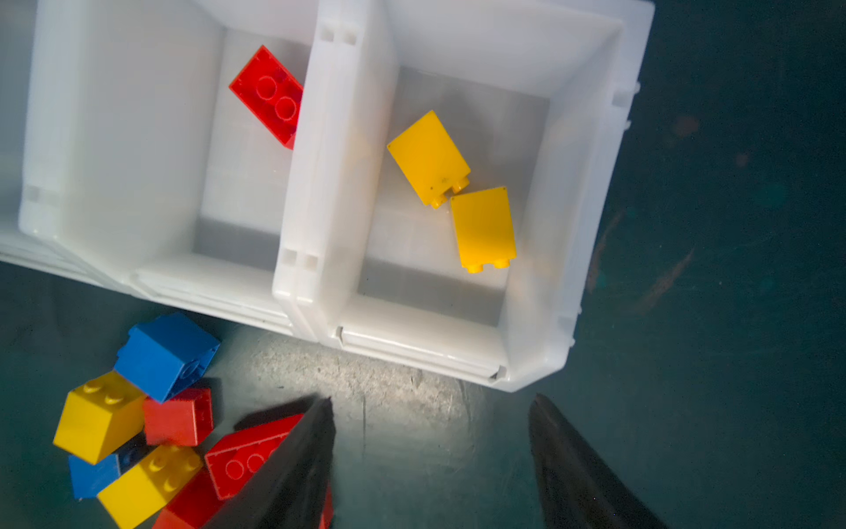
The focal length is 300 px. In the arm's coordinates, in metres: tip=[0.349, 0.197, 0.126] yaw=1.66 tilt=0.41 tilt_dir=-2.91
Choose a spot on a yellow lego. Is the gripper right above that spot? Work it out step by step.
Yellow lego: pixel (424, 151)
Where the gripper would land: (429, 331)
Gap right in the image ≈ -0.002 m
Gap up in the image ≈ 0.098 m
Image right, in the arm's axes = (cos(yaw), sin(yaw)) = (cos(1.66), sin(1.66)) = (-0.089, 0.996)
Image up, in the arm's axes = (-sin(yaw), cos(yaw)) = (-0.996, -0.089)
Move = gap right × image right + gap up × image up = -0.002 × (-0.089, 0.996) + 0.098 × (-0.996, -0.089) = (-0.097, -0.011) m
New position = tip + move = (0.349, 0.197) + (-0.097, -0.011) = (0.252, 0.186) m
Length of the move = √((-0.097)² + (-0.011)²) = 0.098 m
Lined up (within 0.02 m)? 0.098 ≥ 0.02, so no
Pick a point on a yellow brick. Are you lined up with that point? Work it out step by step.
Yellow brick: pixel (142, 491)
Where the gripper would land: (429, 331)
Gap right in the image ≈ -0.191 m
Gap up in the image ≈ -0.105 m
Image right, in the arm's axes = (cos(yaw), sin(yaw)) = (cos(1.66), sin(1.66)) = (-0.089, 0.996)
Image up, in the arm's axes = (-sin(yaw), cos(yaw)) = (-0.996, -0.089)
Move = gap right × image right + gap up × image up = -0.191 × (-0.089, 0.996) + (-0.105) × (-0.996, -0.089) = (0.122, -0.181) m
New position = tip + move = (0.349, 0.197) + (0.122, -0.181) = (0.471, 0.016) m
Length of the move = √(0.122² + (-0.181)²) = 0.218 m
Lined up (within 0.02 m)? 0.218 ≥ 0.02, so no
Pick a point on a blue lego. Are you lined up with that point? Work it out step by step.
Blue lego: pixel (165, 355)
Where the gripper would land: (429, 331)
Gap right in the image ≈ -0.168 m
Gap up in the image ≈ -0.018 m
Image right, in the arm's axes = (cos(yaw), sin(yaw)) = (cos(1.66), sin(1.66)) = (-0.089, 0.996)
Image up, in the arm's axes = (-sin(yaw), cos(yaw)) = (-0.996, -0.089)
Move = gap right × image right + gap up × image up = -0.168 × (-0.089, 0.996) + (-0.018) × (-0.996, -0.089) = (0.033, -0.166) m
New position = tip + move = (0.349, 0.197) + (0.033, -0.166) = (0.382, 0.031) m
Length of the move = √(0.033² + (-0.166)²) = 0.169 m
Lined up (within 0.02 m)? 0.169 ≥ 0.02, so no
